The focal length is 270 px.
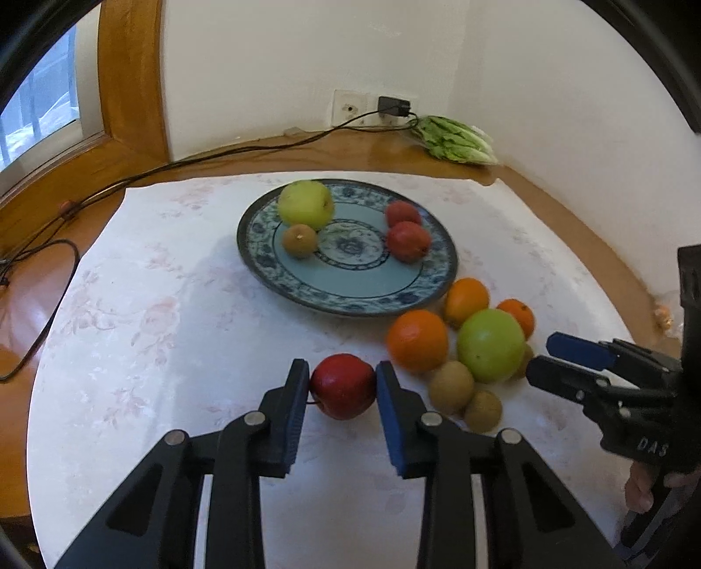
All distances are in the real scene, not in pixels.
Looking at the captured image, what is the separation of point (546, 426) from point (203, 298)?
0.835ft

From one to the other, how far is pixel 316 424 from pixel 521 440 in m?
0.096

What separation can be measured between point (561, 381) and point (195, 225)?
0.299 meters

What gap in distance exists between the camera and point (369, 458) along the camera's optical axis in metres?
0.116

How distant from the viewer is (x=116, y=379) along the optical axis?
0.381 ft

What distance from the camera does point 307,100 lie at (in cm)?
41.0

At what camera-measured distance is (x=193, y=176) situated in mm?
303

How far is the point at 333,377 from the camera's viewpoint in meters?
0.106

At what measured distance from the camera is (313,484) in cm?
10.5

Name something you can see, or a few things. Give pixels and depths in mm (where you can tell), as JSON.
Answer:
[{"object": "red apple", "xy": [344, 386], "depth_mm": 105}, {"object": "blue patterned plate", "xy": [351, 289], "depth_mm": 181}, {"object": "small brown fruit", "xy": [299, 240], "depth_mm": 179}, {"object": "large green fruit", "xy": [491, 345], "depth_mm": 124}, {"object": "black cable", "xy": [132, 180]}, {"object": "green apple", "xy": [306, 204], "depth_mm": 187}]

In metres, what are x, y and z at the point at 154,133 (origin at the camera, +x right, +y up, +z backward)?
(-0.286, 0.257, -0.275)

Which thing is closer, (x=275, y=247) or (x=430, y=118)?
(x=275, y=247)

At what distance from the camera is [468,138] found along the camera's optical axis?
0.437 metres

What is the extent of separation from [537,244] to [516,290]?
0.408ft

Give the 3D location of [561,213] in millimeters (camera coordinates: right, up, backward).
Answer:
(491, 195, -421)

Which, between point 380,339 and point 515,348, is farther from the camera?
point 380,339

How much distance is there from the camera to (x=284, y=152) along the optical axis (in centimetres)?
37.4

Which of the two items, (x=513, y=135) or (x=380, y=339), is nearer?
(x=380, y=339)
